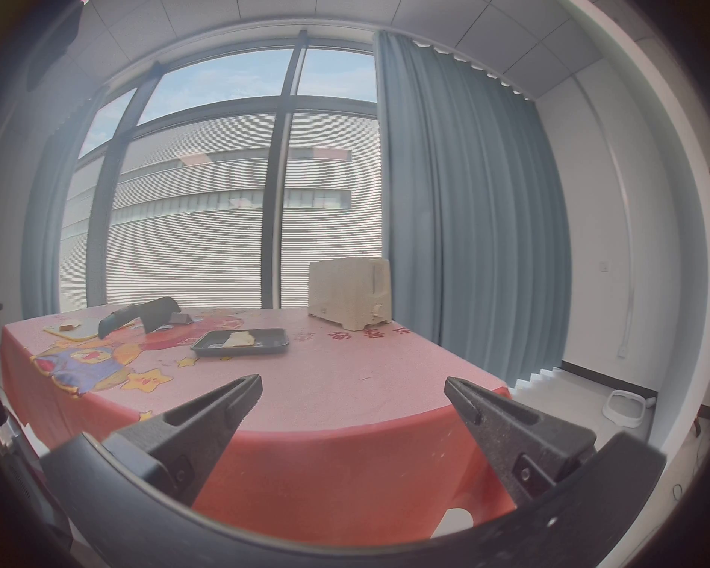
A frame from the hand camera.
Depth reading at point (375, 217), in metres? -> 1.066 m
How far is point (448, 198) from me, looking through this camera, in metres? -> 0.952 m
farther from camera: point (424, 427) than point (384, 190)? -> nope
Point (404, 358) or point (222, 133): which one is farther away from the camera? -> point (222, 133)
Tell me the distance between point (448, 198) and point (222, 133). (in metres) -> 1.443 m
